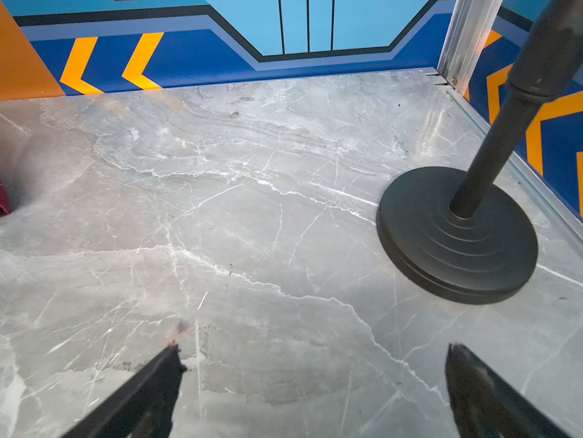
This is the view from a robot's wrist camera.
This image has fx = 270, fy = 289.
1. does the round-based stand at [470, 259] fall within 7 centimetres of gripper tips
Write 1 for yes and 0 for no.
0
2. Relative to my gripper, is the black stand at [456, 234] on the left or the right?
Right
3. What is the depth gap between the gripper fingertips and the black stand at [456, 234], along the approach direction only? No need to be exact. Write numbers in words.
Ten centimetres
